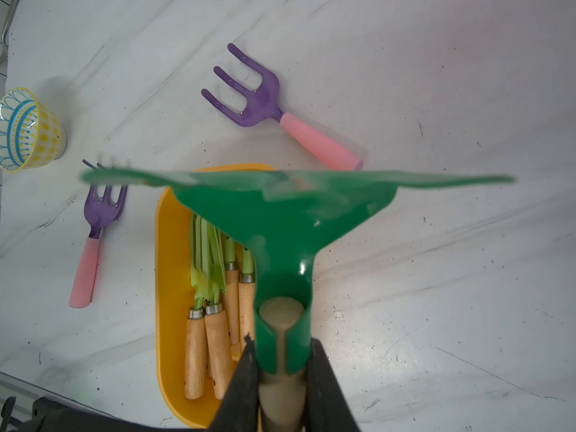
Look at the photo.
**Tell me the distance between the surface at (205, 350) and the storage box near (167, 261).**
10.0 cm

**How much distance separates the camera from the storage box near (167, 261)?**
26.7 cm

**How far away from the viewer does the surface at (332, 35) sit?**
28.0 cm

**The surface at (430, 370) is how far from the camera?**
23.9 cm

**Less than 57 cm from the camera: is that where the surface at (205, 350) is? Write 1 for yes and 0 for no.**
1

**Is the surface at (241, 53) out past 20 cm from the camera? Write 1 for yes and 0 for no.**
1

